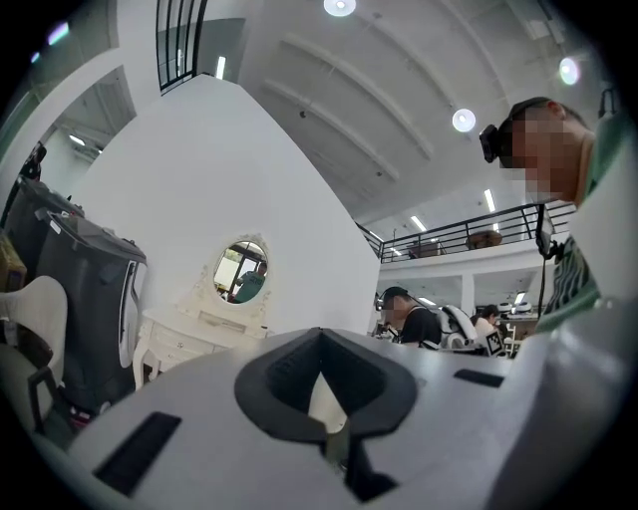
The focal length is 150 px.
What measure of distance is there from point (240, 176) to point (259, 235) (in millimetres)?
666

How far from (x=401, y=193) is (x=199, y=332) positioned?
6.726m

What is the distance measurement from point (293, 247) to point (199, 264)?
886 mm

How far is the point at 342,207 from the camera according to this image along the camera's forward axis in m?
2.003

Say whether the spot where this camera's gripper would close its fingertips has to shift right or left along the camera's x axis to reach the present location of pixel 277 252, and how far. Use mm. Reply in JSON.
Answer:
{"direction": "left", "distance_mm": 405}

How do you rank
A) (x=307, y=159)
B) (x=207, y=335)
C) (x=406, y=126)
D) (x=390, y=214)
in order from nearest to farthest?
(x=207, y=335), (x=307, y=159), (x=406, y=126), (x=390, y=214)

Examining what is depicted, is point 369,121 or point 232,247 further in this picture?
point 369,121

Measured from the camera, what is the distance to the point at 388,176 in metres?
5.040

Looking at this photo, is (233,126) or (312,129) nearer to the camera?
(233,126)

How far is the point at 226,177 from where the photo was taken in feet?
4.135

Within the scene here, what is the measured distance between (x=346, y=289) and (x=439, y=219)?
6.103m

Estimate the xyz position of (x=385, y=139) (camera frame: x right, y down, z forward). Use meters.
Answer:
(2.256, -3.905, 4.069)

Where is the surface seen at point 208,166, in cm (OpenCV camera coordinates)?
(-109.2, -89.0, 117.5)

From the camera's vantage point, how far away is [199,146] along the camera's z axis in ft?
3.705

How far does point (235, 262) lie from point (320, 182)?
142.5cm

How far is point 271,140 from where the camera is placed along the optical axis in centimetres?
157.9

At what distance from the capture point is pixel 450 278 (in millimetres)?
2895

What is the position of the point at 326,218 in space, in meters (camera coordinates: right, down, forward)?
(0.102, -0.458, 1.819)

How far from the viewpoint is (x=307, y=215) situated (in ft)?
5.497

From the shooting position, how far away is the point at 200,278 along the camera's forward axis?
1.061 m

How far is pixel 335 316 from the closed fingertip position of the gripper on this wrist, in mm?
1725

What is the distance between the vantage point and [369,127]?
3864 millimetres

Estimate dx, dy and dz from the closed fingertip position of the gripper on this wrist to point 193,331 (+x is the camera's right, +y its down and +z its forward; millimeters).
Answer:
(-923, 505, 738)

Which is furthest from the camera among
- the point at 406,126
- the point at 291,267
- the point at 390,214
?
the point at 390,214

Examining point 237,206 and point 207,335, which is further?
point 237,206

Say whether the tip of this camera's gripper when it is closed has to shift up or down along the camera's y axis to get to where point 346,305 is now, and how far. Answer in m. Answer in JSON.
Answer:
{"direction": "down", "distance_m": 0.565}

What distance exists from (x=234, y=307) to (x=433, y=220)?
728.9 cm
